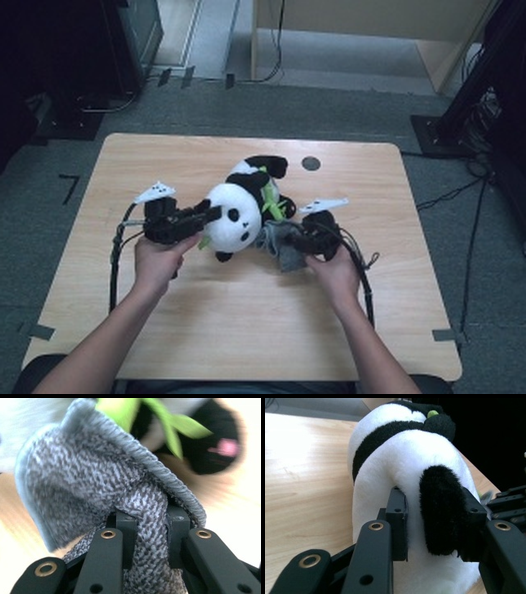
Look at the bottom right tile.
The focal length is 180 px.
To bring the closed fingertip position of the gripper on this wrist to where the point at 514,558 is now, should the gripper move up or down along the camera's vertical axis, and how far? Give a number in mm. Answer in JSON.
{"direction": "down", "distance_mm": 18}

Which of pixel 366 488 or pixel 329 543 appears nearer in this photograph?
pixel 366 488

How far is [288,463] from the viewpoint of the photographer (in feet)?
0.88

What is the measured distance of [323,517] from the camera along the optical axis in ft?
0.76

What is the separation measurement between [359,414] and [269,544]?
2309mm

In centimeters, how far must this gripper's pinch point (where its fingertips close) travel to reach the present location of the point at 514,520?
15.1

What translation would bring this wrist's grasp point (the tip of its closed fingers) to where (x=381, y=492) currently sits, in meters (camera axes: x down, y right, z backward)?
(-0.005, -0.029, -0.016)

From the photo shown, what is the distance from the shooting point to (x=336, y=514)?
0.24m

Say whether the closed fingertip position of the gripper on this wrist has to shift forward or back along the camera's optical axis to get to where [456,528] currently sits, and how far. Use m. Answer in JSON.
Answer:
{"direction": "back", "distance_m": 0.030}

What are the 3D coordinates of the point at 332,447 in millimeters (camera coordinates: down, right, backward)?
(-88, -114, -331)

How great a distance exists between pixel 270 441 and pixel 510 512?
35.8cm

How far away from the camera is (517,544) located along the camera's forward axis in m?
0.06

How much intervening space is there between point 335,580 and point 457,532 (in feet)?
0.18

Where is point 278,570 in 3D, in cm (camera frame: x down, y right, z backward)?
(7.1, -11.1, -17.8)

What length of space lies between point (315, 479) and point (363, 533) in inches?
8.87

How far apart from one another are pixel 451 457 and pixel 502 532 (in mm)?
49

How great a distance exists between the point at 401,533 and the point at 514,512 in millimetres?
192

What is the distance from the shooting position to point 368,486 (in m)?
0.13

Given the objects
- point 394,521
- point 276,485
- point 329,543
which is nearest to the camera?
point 394,521

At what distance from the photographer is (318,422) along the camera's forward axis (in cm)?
36.8

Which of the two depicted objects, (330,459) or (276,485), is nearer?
(276,485)

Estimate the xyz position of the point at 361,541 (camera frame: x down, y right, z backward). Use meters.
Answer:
(0.017, -0.012, -0.066)

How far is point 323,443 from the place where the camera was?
33.0 centimetres

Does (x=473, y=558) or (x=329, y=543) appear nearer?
(x=473, y=558)

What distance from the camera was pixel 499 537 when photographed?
64 mm

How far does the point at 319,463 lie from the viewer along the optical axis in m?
0.29

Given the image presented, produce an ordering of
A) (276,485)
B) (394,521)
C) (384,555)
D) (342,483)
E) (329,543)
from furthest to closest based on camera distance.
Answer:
(342,483)
(276,485)
(329,543)
(394,521)
(384,555)
